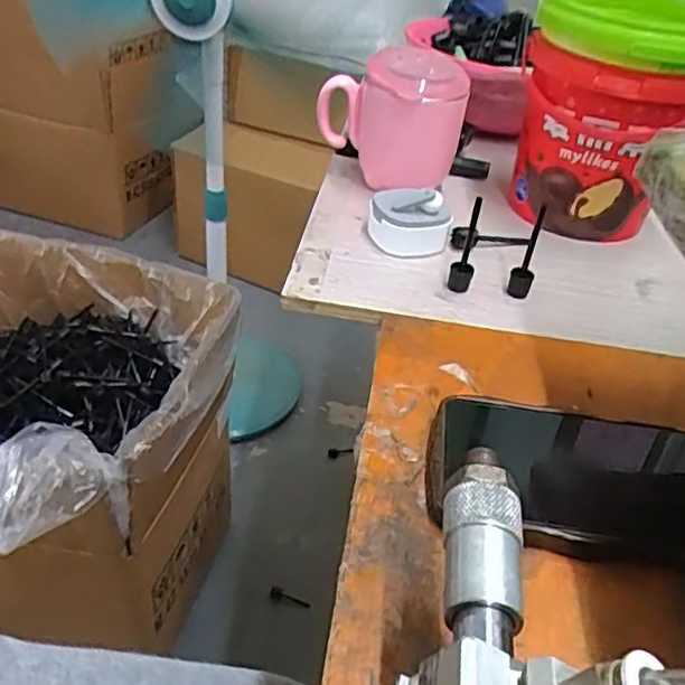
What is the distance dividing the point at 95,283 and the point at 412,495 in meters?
0.766

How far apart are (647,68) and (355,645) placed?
15.46 inches

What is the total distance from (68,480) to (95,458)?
0.155ft

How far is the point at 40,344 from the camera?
88.4 cm

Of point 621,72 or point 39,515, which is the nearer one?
point 621,72

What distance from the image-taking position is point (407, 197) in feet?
1.555

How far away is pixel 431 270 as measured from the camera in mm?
462

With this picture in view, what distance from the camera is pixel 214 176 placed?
3.670 ft

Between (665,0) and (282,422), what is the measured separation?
1.007 meters

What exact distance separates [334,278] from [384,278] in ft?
0.108

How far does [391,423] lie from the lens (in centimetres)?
34.0

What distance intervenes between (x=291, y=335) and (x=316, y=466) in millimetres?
363

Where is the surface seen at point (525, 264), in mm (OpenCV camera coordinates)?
(120, -51, 450)

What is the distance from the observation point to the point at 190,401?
2.379ft

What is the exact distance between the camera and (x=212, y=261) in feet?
4.068

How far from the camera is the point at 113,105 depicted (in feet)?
5.560

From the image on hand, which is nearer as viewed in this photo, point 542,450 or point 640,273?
point 542,450

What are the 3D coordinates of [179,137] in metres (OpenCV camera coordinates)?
(-0.392, -0.495, 1.651)

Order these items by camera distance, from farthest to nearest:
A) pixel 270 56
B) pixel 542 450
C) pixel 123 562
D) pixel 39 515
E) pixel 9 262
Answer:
pixel 270 56 > pixel 9 262 > pixel 123 562 > pixel 39 515 > pixel 542 450

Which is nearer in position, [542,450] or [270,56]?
[542,450]

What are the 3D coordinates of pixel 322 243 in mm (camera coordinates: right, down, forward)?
(-14, -69, 478)

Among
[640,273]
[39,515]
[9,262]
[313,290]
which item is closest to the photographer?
[313,290]

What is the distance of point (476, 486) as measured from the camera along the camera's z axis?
0.212 meters
